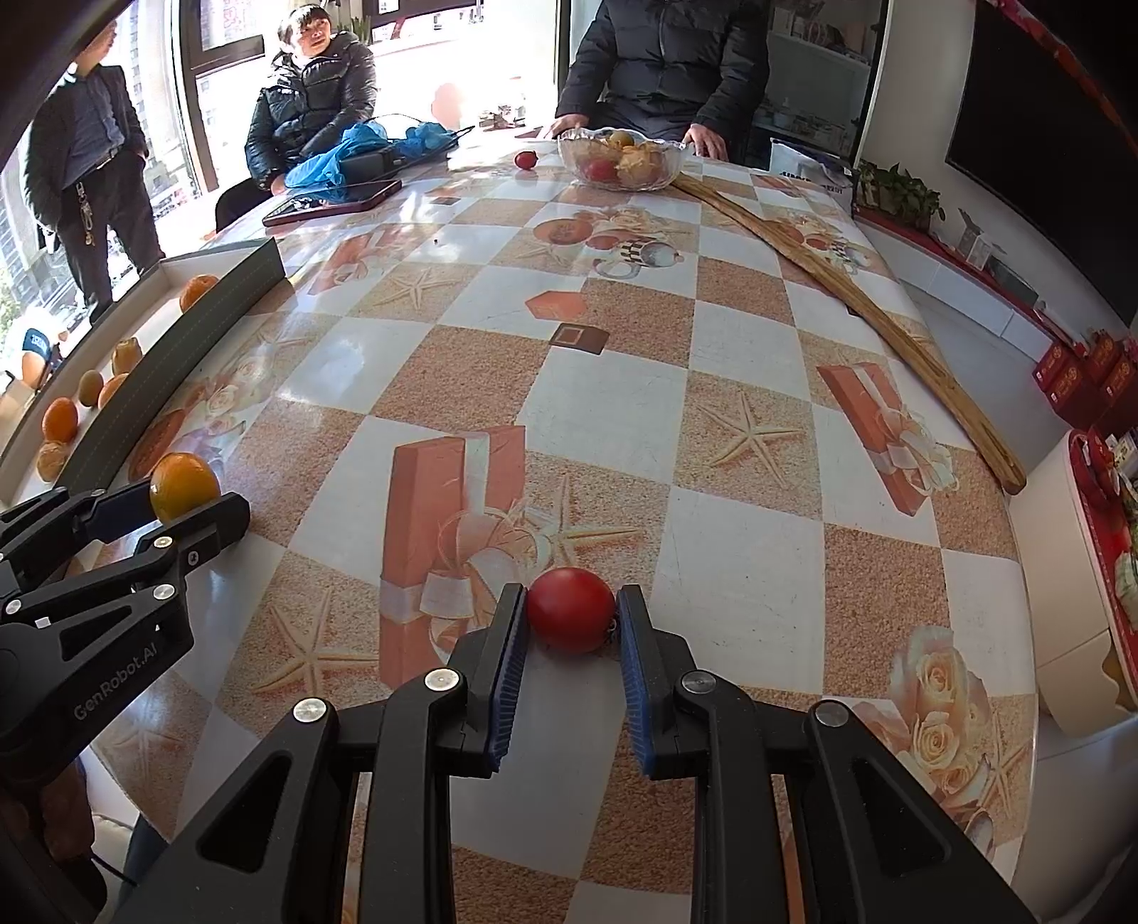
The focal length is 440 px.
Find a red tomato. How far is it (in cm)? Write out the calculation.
Pixel: (571, 608)
Edge pixels: (570, 566), (570, 655)
Size in the image = 655 - 566 = 89 px
Real size ~ 2.4 cm
Distance = focal length * real size / size in the image = 440 * 2.4 / 89 = 11.9 cm
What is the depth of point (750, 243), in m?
0.28
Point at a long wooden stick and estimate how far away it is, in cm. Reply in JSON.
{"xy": [875, 316], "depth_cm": 22.0}
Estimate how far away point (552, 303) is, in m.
0.22
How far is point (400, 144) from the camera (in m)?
0.39
